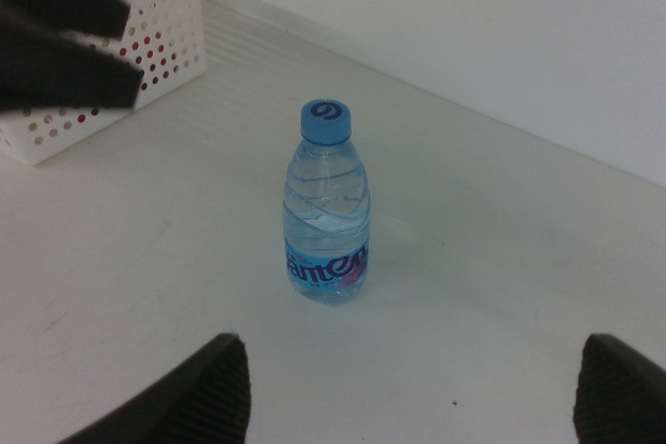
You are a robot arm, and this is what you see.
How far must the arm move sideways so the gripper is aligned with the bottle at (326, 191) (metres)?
Left: 0.049 metres
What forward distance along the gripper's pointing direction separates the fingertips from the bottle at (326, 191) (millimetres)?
Approximately 263 millimetres
